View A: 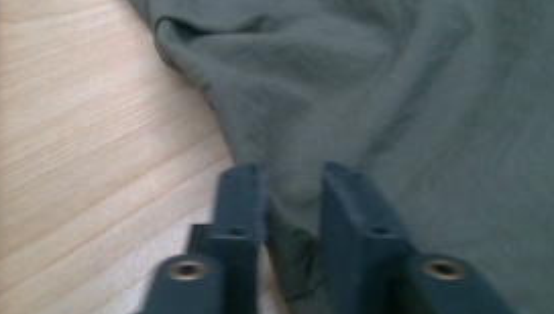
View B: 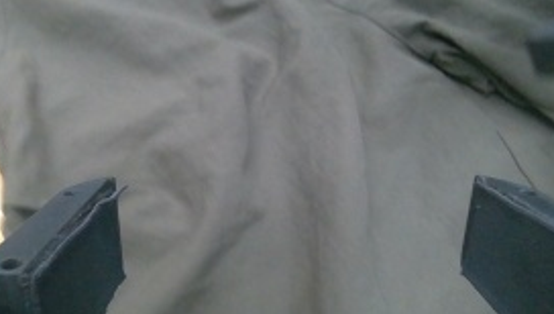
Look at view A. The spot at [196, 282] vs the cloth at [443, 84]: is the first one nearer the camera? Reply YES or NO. YES
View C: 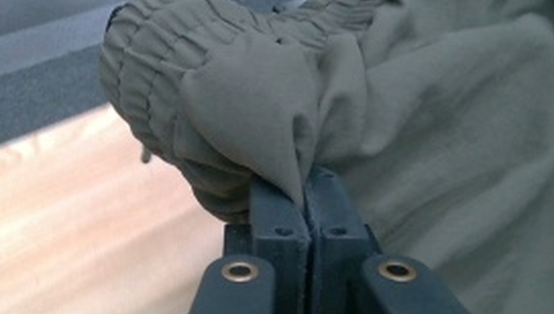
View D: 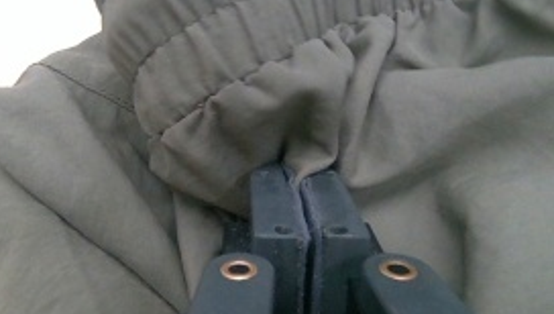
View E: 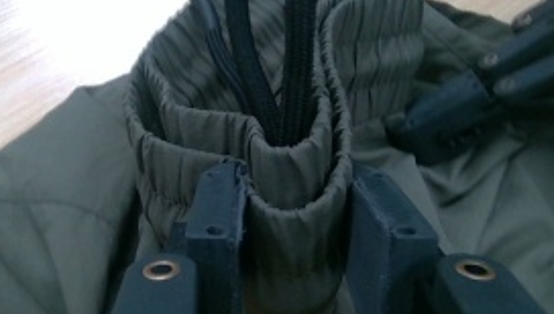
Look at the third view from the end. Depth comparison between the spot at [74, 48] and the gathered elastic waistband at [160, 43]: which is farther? the spot at [74, 48]
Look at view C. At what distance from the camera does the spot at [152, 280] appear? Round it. 25 cm
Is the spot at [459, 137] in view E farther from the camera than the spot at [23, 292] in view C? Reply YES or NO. NO
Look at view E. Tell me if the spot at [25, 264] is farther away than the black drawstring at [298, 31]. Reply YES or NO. YES
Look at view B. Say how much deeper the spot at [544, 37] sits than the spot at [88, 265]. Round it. 10 cm
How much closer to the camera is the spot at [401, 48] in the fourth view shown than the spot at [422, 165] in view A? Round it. 2 cm
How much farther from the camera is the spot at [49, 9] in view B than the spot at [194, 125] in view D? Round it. 17 cm
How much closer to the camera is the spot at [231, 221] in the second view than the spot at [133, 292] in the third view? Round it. 3 cm
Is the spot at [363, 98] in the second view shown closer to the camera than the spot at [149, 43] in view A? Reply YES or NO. NO
